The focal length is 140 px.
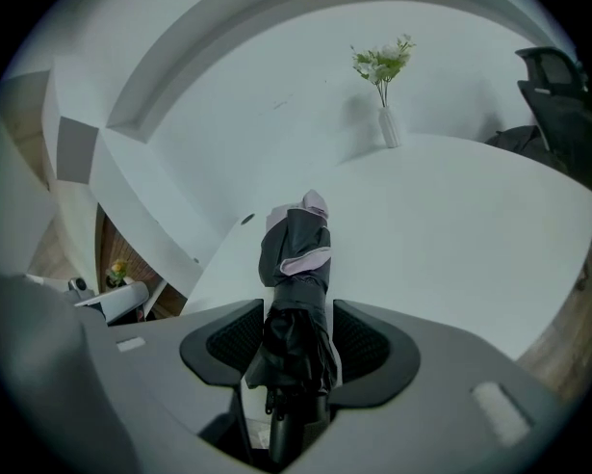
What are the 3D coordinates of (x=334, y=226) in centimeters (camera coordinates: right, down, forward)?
(6.5, -1.7, 24.0)

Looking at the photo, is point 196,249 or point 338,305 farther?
point 196,249

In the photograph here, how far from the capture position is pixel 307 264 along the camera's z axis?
0.13 m

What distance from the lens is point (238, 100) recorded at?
37.2 cm

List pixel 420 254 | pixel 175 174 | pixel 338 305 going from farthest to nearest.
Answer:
pixel 175 174 > pixel 420 254 > pixel 338 305

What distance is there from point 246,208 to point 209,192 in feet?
0.62

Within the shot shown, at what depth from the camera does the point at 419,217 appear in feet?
0.52

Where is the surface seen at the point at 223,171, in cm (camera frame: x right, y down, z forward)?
(-29.6, -26.8, 52.5)

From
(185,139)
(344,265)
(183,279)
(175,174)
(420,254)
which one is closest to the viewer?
(420,254)

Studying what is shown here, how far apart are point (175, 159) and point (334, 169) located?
67.8cm

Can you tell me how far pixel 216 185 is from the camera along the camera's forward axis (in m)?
0.56

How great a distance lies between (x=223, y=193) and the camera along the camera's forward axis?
22.88 inches

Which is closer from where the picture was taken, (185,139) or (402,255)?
(402,255)

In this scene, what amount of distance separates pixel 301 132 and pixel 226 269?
1.625ft

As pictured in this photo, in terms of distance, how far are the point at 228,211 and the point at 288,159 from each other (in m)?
0.36

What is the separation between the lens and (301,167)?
51.4cm

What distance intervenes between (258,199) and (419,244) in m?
0.57

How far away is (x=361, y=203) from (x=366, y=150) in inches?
14.32

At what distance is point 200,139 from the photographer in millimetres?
446

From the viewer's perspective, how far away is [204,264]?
58.9cm

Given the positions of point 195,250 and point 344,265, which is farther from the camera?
point 195,250

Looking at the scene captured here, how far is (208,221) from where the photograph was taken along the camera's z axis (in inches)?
26.26

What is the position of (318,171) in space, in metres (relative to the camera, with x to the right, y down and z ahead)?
(0.085, -0.249, 0.522)
